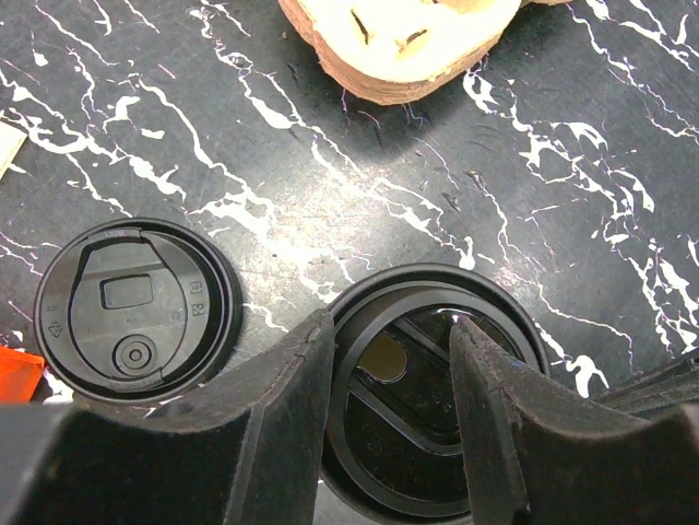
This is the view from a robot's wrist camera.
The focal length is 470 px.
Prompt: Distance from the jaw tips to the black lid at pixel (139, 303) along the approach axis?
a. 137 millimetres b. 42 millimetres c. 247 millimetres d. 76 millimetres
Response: b. 42 millimetres

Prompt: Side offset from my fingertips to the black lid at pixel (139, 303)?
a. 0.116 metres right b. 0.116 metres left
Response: b. 0.116 metres left

